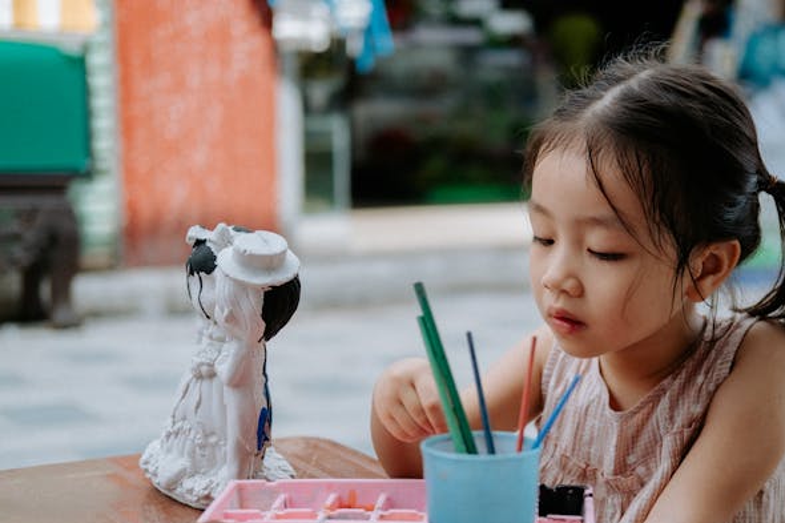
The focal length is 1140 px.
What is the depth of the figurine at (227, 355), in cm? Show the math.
Edge pixels: (263, 230), (204, 509)
True size: about 27.6 cm
Size in the image = sqrt((263 - 204)^2 + (509 - 230)^2) = 285 px
Distance = focal length * true size / size in the image = 1140 * 27.6 / 285 = 110.4 cm
